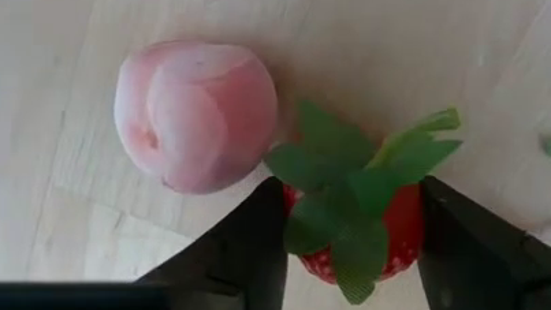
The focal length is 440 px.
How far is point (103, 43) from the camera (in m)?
0.10
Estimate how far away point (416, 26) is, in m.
0.10
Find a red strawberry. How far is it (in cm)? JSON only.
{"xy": [356, 228], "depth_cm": 9.1}
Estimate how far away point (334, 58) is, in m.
0.10
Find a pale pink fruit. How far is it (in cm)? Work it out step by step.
Pixel: (196, 116)
Edge pixels: (113, 111), (277, 124)
Span in pixels = √((277 − 113)² + (124 − 111)²) = 165 px
Physical span ≈ 3.3 cm
Depth = focal length × physical span / span in pixels = 440 × 3.3 / 165 = 8.8 cm
